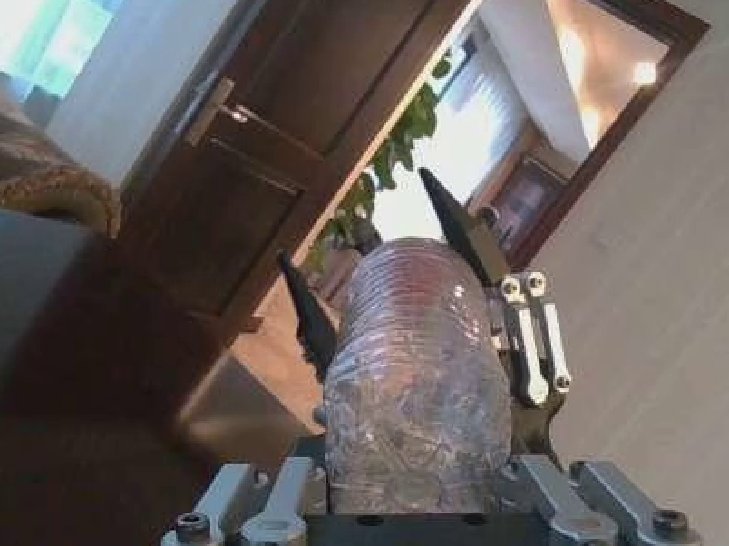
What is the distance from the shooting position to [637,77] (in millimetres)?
2657

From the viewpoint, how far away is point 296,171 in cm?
268.8

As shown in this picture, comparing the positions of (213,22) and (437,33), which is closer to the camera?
(213,22)

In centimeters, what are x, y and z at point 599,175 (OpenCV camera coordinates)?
(85.1, -35.5, 258.6)

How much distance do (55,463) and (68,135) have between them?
221.3 centimetres

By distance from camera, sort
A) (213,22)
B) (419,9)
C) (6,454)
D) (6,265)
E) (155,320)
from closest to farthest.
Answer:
(6,454)
(6,265)
(155,320)
(213,22)
(419,9)

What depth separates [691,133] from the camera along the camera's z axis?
2484 millimetres

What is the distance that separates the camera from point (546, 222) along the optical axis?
2.61m

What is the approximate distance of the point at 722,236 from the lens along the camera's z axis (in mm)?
2433

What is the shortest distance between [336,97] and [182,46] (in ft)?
1.90

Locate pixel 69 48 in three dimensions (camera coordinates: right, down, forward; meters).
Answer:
(-1.213, -0.927, 2.955)

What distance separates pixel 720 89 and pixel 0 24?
2.60 m

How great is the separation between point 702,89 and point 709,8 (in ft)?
0.94

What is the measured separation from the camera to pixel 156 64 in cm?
232.2

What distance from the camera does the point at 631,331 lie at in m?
2.52

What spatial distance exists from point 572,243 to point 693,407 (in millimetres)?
702

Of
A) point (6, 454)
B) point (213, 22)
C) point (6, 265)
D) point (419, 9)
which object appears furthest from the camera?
point (419, 9)

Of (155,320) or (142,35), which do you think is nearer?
(155,320)

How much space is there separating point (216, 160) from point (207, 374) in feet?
5.65

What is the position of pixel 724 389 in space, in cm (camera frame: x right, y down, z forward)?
(122.6, 39.5, 240.2)

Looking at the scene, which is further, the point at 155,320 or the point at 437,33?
the point at 437,33

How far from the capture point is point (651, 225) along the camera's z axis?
2.51 m

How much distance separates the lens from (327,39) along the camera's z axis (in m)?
2.41
